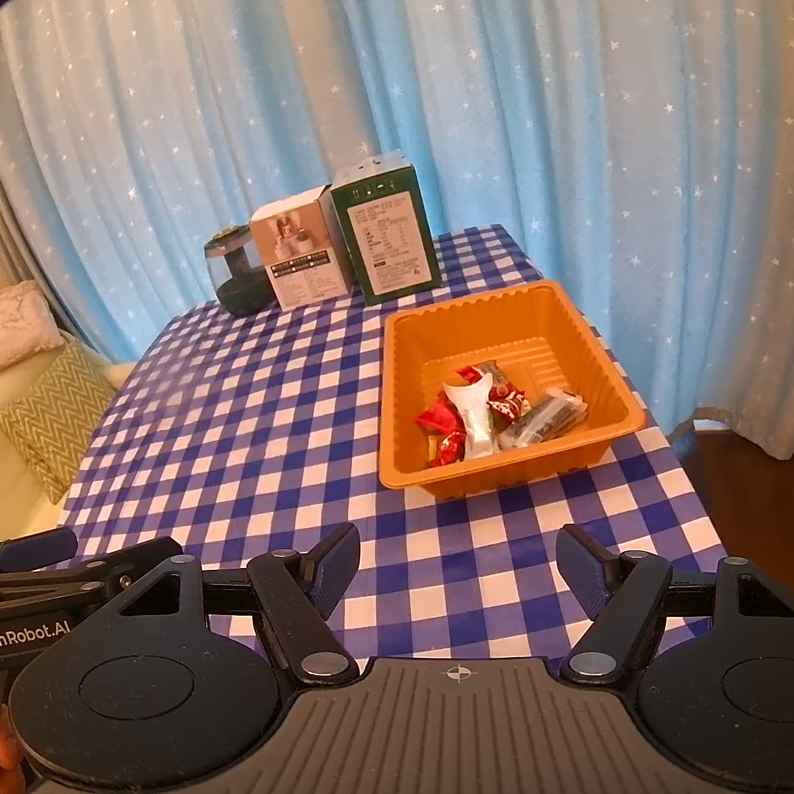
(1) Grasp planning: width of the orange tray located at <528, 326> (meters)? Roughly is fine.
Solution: About 0.22 m.
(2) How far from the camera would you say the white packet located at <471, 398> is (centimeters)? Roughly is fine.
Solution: About 44 cm.
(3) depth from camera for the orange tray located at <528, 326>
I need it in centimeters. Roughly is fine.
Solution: About 55 cm.
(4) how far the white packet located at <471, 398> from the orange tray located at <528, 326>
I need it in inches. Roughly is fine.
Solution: About 6 in.
